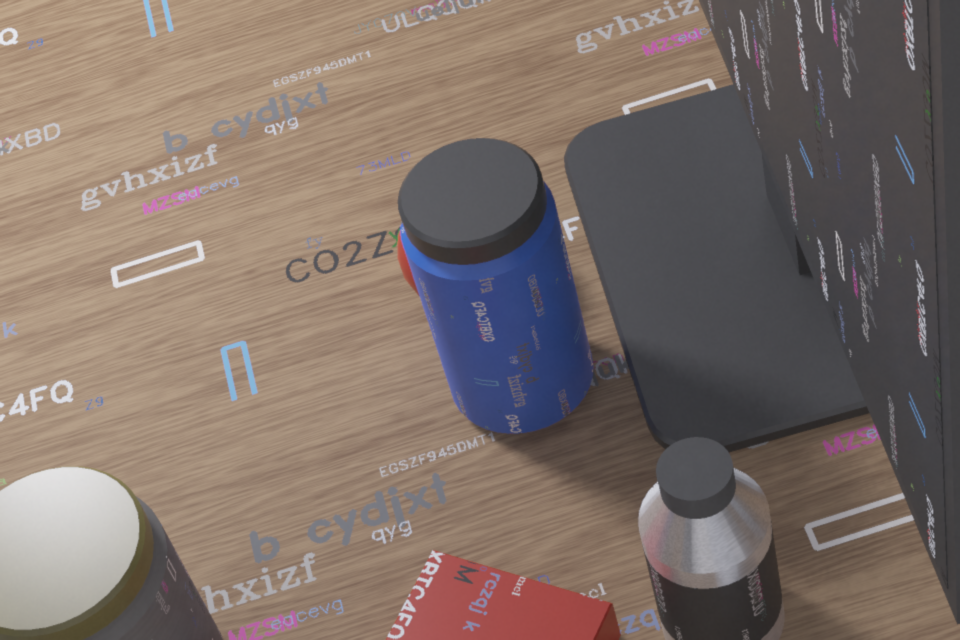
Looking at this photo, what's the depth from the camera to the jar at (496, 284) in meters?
~0.904 m.
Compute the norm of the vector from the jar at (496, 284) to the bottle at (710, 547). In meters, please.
~0.153 m.
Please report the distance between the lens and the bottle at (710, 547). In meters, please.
~0.831 m.
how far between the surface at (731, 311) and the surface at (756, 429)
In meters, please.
~0.070 m.
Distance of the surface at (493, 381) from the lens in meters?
~0.956 m.
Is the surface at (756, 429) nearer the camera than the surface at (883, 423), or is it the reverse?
The surface at (883, 423).
